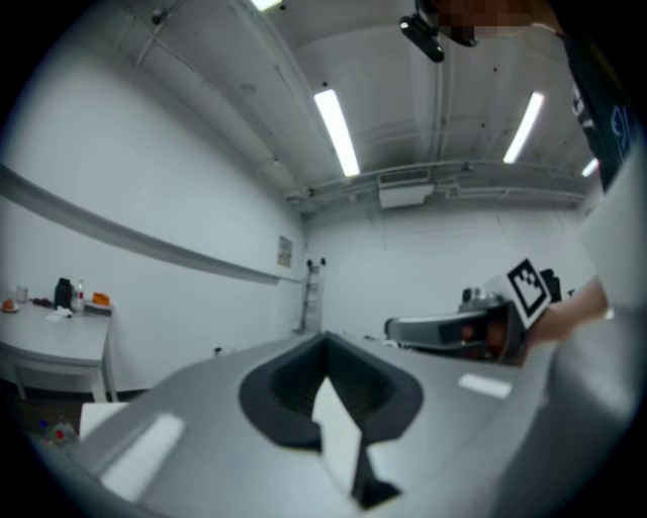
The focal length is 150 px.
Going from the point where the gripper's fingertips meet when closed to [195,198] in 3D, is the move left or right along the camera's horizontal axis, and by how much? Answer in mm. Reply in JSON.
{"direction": "left", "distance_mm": 1417}

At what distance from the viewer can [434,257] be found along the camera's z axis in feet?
8.254

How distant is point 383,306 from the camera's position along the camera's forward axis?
264.3 centimetres

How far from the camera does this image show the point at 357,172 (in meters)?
2.036

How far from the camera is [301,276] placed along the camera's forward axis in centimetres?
331.1

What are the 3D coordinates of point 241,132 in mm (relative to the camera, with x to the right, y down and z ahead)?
(-1122, -1698, 1549)

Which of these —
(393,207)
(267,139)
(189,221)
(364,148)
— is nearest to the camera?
(189,221)

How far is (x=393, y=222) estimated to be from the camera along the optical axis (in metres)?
2.956

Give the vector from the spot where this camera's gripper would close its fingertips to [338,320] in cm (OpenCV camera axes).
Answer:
(25.7, 116.4, 274.6)

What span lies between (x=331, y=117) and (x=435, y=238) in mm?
2695

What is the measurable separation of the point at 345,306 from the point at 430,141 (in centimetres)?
331.4

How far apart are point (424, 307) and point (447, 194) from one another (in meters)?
2.123

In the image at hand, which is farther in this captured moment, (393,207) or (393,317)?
(393,207)

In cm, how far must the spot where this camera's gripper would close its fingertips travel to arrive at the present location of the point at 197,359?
206.7

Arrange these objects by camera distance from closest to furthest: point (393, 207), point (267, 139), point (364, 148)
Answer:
point (267, 139) → point (364, 148) → point (393, 207)

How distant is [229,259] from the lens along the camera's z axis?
1.732m

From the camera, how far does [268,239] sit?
2427 mm

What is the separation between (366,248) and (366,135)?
204.0 centimetres

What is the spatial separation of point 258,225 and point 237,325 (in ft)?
4.893

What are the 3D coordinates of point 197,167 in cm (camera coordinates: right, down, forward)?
(-145.4, -104.1, 129.1)

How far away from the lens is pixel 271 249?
248.9 centimetres

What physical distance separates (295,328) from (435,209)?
374.3cm

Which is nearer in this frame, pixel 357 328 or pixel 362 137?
pixel 362 137

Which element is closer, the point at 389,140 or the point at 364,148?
the point at 389,140

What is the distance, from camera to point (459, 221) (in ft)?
8.070

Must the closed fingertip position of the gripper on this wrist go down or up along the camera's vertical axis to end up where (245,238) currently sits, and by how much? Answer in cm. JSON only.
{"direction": "up", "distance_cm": 33.2}

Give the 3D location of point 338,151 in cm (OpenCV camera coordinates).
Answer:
(17.2, -136.0, 170.3)
